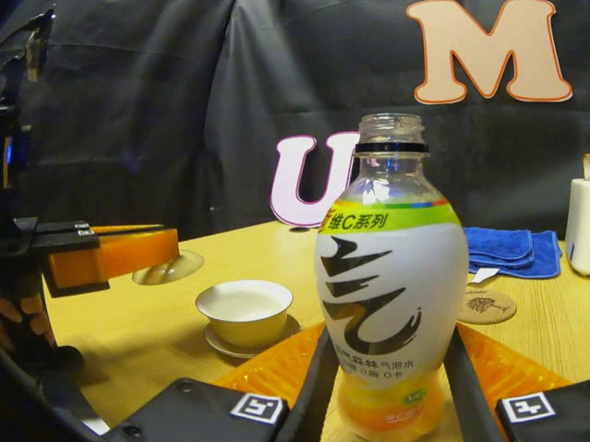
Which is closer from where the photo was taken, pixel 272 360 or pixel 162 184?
pixel 272 360

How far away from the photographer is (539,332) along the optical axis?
171mm

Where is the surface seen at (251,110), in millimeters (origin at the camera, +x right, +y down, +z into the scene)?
(-137, -333, 755)

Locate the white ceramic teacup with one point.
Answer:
(245, 310)

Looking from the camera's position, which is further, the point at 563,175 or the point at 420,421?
the point at 563,175

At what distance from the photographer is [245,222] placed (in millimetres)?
853

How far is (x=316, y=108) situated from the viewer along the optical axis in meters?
0.655

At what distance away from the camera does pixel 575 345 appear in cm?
13.4

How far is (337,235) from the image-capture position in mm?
83

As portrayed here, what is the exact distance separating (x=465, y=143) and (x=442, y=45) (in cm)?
22.5

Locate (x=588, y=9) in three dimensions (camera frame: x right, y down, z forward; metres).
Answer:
(0.479, -0.449, 0.181)

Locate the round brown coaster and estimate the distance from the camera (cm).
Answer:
[486,306], 23.6 cm

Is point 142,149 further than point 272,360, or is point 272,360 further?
point 142,149

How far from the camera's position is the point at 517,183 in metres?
0.409

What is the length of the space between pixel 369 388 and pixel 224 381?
54mm

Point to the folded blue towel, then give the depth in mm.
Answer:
(511,250), 332 mm

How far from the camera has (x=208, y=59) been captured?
2.823 feet

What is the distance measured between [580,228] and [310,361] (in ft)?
1.225

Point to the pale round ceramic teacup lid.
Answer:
(169, 268)

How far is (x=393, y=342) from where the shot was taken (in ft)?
0.262

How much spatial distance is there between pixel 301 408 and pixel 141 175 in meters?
1.004
